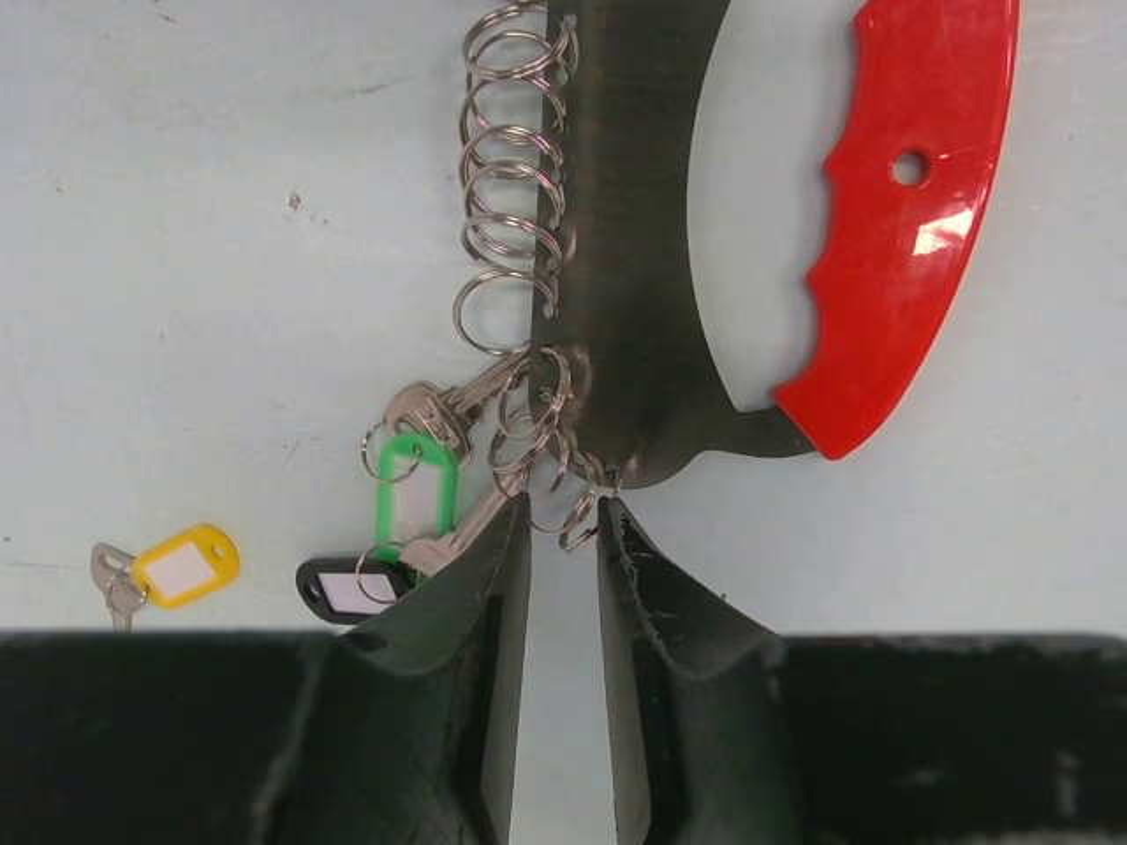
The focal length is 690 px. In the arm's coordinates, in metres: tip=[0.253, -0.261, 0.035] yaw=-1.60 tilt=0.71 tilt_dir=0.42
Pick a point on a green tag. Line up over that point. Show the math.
Green tag: at (412, 506)
Spot straight below the gripper: (591, 479)
Offset right in the image: about -0.052 m
Offset up in the image: about -0.014 m
Image right, in the arm's axes = (cos(yaw), sin(yaw)) = (cos(-1.60), sin(-1.60)) = (-0.029, -1.000)
Image up, in the arm's axes = (-sin(yaw), cos(yaw)) = (1.000, -0.029)
Move = offset right * image right + offset up * image up = -0.052 * (-0.029, -1.000) + (-0.014) * (1.000, -0.029) = (-0.012, 0.052) m
New position = tip + move = (0.253, -0.261) + (-0.012, 0.052) = (0.241, -0.209) m
Length of the move = sqrt((-0.012)^2 + 0.052^2) = 0.053 m
Lined up to begin with (within 0.02 m)? 0.053 >= 0.02, so no
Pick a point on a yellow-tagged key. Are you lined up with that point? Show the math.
Yellow-tagged key: at (194, 564)
Spot straight below the gripper: (591, 479)
Offset right in the image: about -0.139 m
Offset up in the image: about -0.045 m
Image right, in the arm's axes = (cos(yaw), sin(yaw)) = (cos(-1.60), sin(-1.60)) = (-0.029, -1.000)
Image up, in the arm's axes = (-sin(yaw), cos(yaw)) = (1.000, -0.029)
Move = offset right * image right + offset up * image up = -0.139 * (-0.029, -1.000) + (-0.045) * (1.000, -0.029) = (-0.041, 0.140) m
New position = tip + move = (0.253, -0.261) + (-0.041, 0.140) = (0.212, -0.121) m
Length of the move = sqrt((-0.041)^2 + 0.140^2) = 0.146 m
Lined up (within 0.02 m)? 0.146 >= 0.02, so no
